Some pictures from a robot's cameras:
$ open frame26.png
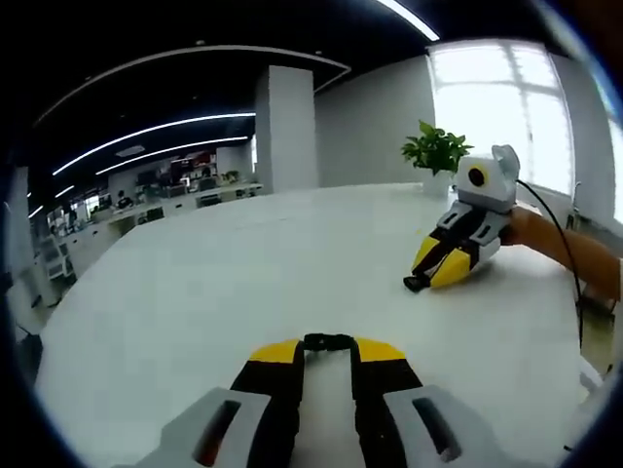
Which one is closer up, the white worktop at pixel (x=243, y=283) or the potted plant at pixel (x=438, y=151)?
The white worktop
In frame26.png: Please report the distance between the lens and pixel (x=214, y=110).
3.35 meters
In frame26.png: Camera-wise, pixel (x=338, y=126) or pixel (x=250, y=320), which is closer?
Pixel (x=250, y=320)
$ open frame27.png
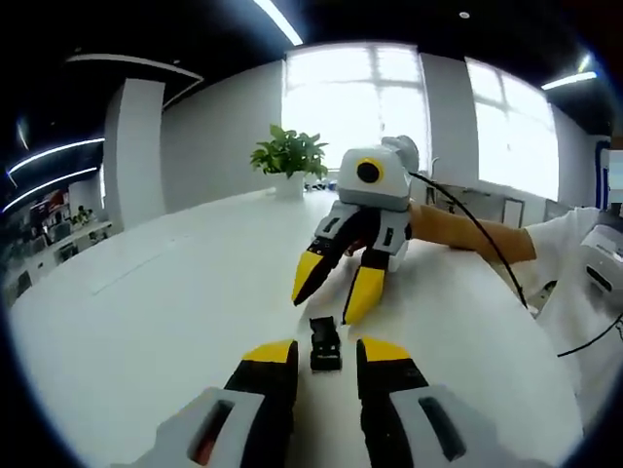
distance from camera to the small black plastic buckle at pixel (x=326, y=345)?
0.13 meters
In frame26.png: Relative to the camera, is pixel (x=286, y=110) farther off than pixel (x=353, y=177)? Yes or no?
No
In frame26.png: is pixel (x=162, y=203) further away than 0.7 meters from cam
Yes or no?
Yes
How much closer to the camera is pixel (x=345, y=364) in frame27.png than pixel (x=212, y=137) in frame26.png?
3.87 meters
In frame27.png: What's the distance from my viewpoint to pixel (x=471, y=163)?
1.84 meters
